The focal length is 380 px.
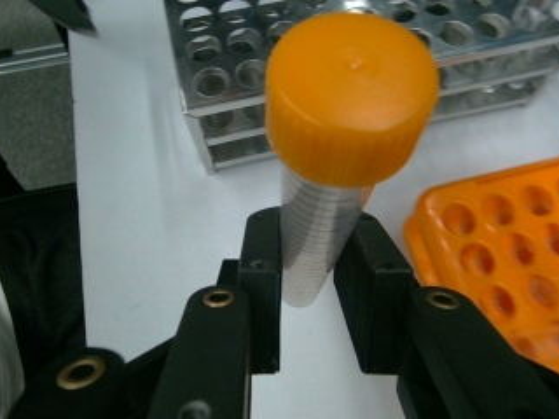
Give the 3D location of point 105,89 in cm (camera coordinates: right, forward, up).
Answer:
(-13.5, 29.1, 9.3)

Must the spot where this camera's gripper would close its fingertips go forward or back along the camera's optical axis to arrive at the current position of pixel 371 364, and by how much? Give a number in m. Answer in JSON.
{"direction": "back", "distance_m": 0.034}

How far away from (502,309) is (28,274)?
14.53 inches

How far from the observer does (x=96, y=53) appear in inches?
11.97

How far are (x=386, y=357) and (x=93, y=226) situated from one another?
0.226 m

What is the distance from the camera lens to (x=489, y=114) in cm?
28.3

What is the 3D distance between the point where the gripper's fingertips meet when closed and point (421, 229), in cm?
11.5

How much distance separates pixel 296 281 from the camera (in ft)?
0.343

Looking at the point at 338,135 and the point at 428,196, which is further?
the point at 428,196

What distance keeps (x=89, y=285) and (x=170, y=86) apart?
0.519 ft

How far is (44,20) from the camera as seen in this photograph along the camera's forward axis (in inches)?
47.07

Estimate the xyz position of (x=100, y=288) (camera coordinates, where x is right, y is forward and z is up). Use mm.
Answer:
(-112, 234, -50)

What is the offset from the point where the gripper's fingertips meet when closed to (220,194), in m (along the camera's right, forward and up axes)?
(-0.046, 0.146, 0.017)

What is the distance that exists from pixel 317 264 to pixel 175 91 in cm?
24.4

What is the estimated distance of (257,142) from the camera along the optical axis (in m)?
0.256

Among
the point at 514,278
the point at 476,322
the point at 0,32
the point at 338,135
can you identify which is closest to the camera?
the point at 338,135

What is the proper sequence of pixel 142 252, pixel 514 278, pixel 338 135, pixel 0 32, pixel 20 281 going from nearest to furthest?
pixel 338 135 < pixel 514 278 < pixel 142 252 < pixel 20 281 < pixel 0 32

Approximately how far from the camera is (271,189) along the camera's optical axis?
0.852 ft

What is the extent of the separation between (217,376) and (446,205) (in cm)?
18.4

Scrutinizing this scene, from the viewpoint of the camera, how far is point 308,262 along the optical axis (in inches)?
3.44

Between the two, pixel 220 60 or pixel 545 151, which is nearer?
pixel 220 60

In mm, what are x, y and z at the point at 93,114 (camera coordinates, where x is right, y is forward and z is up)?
(-140, 282, 72)

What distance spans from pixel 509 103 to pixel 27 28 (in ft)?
4.662

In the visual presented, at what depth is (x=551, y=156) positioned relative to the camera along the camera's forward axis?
27.0 cm

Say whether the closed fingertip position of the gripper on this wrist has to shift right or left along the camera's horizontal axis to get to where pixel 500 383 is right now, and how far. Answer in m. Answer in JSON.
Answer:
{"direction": "right", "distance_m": 0.022}

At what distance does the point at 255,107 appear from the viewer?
0.233 metres

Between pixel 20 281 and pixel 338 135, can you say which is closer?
pixel 338 135
